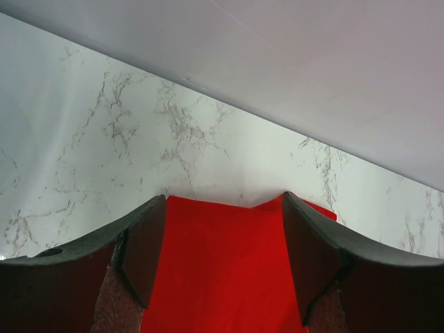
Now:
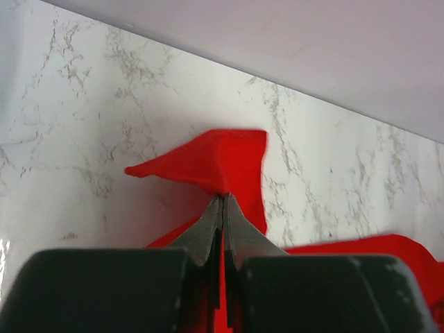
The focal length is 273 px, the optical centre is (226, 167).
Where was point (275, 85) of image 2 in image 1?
[328, 147]
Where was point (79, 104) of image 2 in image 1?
[120, 167]
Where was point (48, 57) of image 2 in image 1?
[93, 113]
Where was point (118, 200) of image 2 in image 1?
hidden
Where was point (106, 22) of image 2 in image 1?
[159, 75]
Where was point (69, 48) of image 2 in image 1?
[117, 103]
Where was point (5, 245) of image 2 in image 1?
out of view
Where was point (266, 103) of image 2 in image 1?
[318, 167]
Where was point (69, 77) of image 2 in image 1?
[113, 136]
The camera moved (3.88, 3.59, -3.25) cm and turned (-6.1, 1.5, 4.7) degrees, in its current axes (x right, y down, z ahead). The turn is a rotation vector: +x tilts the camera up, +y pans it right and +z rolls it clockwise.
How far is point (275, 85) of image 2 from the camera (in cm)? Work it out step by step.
In image 1: (328, 147)
Lens distortion: small
With the camera's turn undone = (328, 147) rotated by (6.1, -1.5, -4.7) degrees = (318, 110)
Shift in x = 318 − 275 = 43 px
Pixels from centre = 318 − 226 = 92 px
Depth = (focal length × move right − pixels from centre × move ahead) / shift = (273 × 3.88 − 92 × (-3.25)) / 43 = (1059.24 − (-299)) / 43 = 1358.24 / 43 = 31.6 cm
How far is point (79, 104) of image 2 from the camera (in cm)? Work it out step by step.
In image 1: (120, 167)
Lens distortion: small
With the camera's turn undone = (120, 167) rotated by (6.1, -1.5, -4.7) degrees = (110, 147)
Shift in y = 147 − 104 = 43 px
Pixels from centre = 147 − 167 = -20 px
Depth = (focal length × move down − pixels from centre × move ahead) / shift = (273 × 3.59 − (-20) × (-3.25)) / 43 = (980.07 − 65) / 43 = 915.07 / 43 = 21.3 cm
